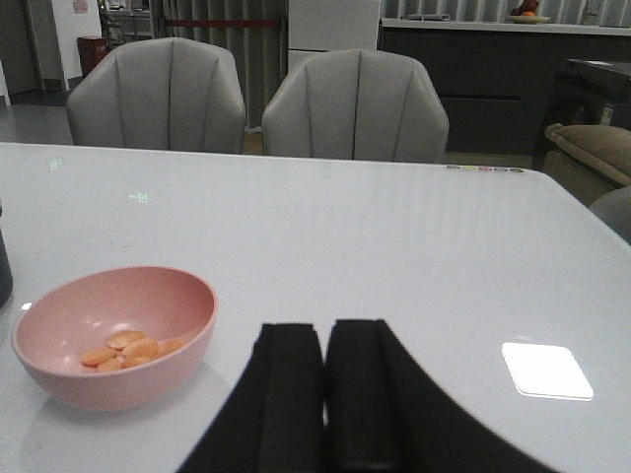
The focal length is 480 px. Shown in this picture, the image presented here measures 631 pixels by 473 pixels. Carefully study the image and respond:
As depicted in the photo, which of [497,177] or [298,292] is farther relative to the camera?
[497,177]

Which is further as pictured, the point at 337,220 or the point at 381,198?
the point at 381,198

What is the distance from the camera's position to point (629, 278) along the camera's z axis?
534mm

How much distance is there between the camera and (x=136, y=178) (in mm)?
774

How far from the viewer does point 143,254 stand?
1.787 feet

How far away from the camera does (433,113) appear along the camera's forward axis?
1.195m

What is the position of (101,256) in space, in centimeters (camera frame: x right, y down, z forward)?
(-23.4, 3.5, 53.9)

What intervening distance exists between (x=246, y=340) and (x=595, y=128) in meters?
1.450

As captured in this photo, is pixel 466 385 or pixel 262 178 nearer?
pixel 466 385

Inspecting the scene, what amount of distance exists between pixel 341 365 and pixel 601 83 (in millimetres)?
1967

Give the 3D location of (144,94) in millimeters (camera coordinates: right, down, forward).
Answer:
(-473, -368, 1371)

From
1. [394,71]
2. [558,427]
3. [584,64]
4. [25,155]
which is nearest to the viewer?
[558,427]

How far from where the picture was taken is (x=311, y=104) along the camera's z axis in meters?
1.299

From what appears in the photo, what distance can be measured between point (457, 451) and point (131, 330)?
0.370 m

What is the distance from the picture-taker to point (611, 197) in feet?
2.252

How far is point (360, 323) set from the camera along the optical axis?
0.381 ft

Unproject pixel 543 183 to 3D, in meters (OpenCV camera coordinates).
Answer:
(0.384, -0.069, 0.814)

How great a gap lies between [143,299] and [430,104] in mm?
977

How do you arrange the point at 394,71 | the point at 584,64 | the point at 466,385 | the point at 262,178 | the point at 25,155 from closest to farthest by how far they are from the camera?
the point at 466,385 → the point at 262,178 → the point at 25,155 → the point at 394,71 → the point at 584,64

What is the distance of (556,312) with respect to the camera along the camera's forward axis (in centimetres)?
46.7

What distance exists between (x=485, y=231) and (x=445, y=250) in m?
0.089

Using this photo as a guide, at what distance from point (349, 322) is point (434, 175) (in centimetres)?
75.1

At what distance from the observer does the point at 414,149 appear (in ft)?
4.066
